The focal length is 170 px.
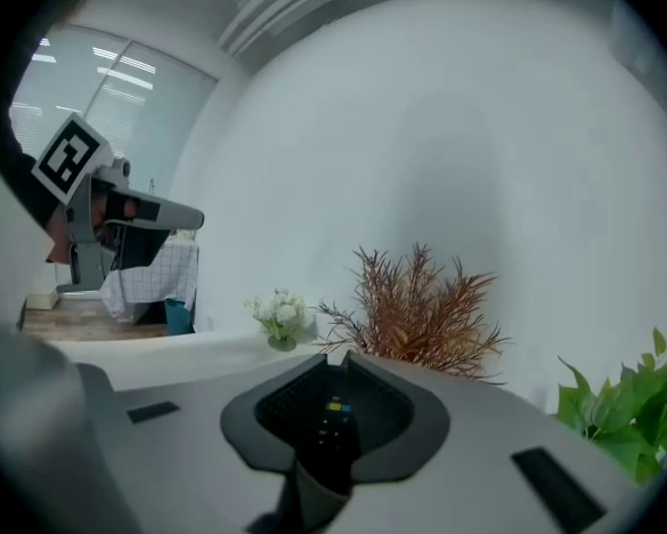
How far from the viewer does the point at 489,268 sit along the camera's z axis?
0.756 ft

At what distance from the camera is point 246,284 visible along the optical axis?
0.630 m

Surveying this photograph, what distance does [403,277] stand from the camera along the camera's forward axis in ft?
0.995

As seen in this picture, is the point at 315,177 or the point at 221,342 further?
the point at 315,177

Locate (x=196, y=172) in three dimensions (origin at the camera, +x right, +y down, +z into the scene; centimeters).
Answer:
(-135.4, -93.4, 133.5)

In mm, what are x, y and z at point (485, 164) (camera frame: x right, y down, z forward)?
(287, -196, 235)

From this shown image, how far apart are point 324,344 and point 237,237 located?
2.002ft

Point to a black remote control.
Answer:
(334, 431)

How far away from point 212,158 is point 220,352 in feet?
5.861

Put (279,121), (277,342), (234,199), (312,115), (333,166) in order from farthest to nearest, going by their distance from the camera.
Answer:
(234,199)
(279,121)
(312,115)
(333,166)
(277,342)

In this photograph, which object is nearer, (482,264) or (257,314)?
(482,264)

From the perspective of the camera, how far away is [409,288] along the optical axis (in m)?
0.282

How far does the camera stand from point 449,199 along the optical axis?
0.906 feet

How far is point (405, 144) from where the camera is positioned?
1.085 feet

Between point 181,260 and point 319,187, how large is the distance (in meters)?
1.247

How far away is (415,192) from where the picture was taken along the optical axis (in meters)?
0.315

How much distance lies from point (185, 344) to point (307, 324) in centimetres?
26.4

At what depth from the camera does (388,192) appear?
34.9 cm
